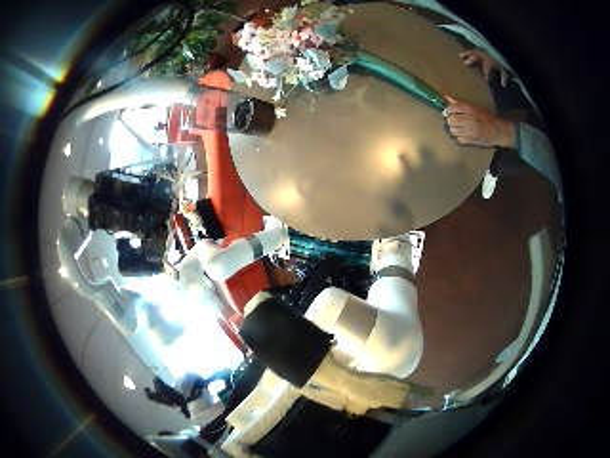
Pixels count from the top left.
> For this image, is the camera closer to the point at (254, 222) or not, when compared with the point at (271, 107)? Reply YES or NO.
NO
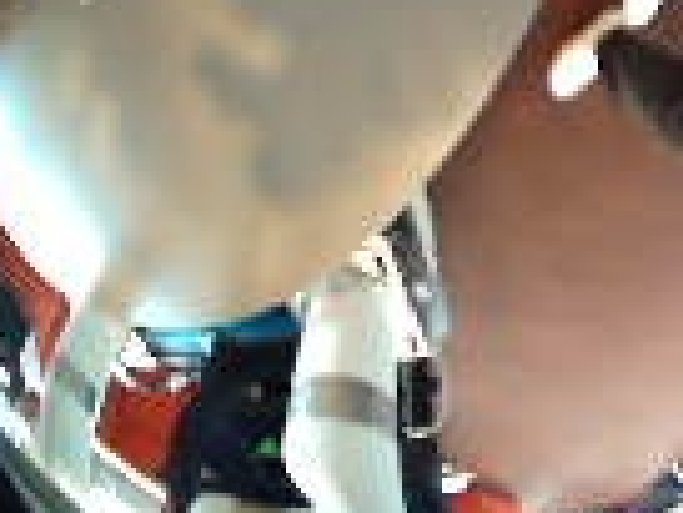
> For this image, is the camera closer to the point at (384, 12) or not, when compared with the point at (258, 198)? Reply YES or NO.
YES
